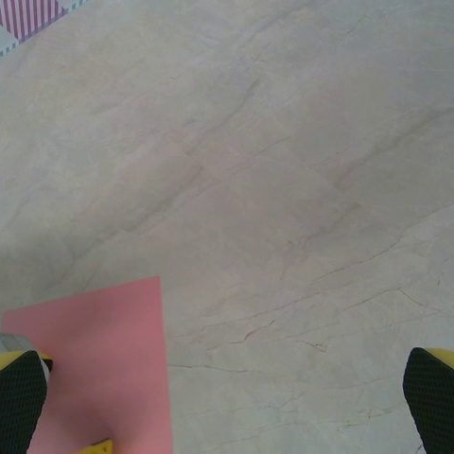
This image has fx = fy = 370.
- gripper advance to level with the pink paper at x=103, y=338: 18.0cm
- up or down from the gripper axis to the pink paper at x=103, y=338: Down
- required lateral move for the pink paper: Left
